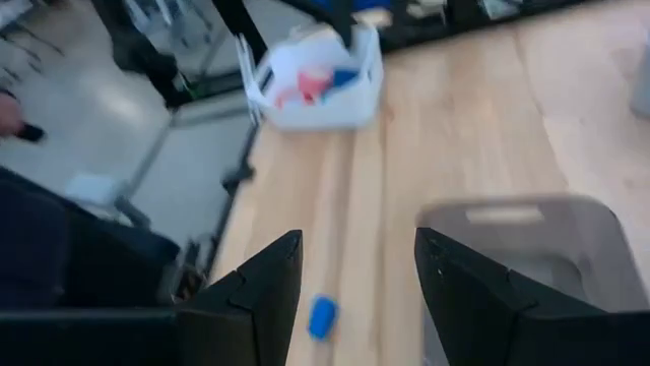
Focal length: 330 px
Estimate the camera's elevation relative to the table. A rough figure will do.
The camera is at 34cm.

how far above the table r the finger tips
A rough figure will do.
I'd estimate 24cm.

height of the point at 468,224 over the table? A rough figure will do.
Its height is 5cm.

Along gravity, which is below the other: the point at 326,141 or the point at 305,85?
It's the point at 326,141.

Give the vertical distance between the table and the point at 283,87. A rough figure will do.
Its height is 4cm.

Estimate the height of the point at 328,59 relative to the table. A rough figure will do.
Its height is 5cm.

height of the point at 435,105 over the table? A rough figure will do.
Its height is 0cm.

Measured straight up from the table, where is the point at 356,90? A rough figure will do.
Its height is 6cm.

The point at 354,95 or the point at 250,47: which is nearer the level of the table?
The point at 354,95 is lower.

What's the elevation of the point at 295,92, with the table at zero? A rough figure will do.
Its height is 3cm.

